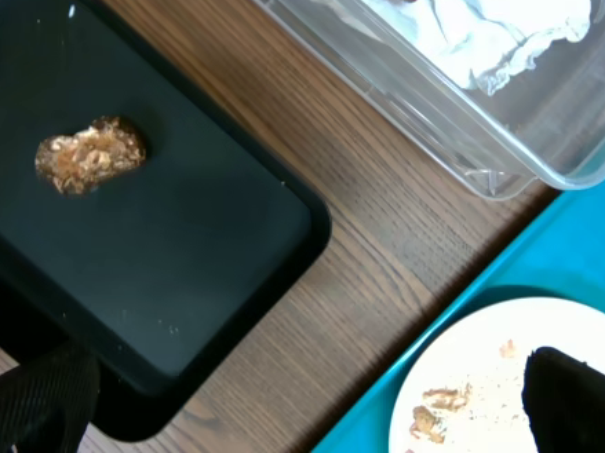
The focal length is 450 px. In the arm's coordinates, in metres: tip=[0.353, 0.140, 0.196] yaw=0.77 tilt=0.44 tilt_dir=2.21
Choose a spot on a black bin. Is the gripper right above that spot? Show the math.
Black bin: pixel (35, 219)
Where the gripper would land: (293, 251)
Gap right in the image ≈ -0.169 m
Gap up in the image ≈ 0.021 m
Image right, in the arm's axes = (cos(yaw), sin(yaw)) = (cos(0.77), sin(0.77)) = (0.718, 0.696)
Image up, in the arm's axes = (-sin(yaw), cos(yaw)) = (-0.696, 0.718)
Move = gap right × image right + gap up × image up = -0.169 × (0.718, 0.696) + 0.021 × (-0.696, 0.718) = (-0.136, -0.103) m
Target = tip + move = (0.353, 0.140) + (-0.136, -0.103) = (0.217, 0.037) m
Distance to move = √((-0.136)² + (-0.103)²) = 0.171 m
Lined up (within 0.02 m)? 0.171 ≥ 0.02, so no
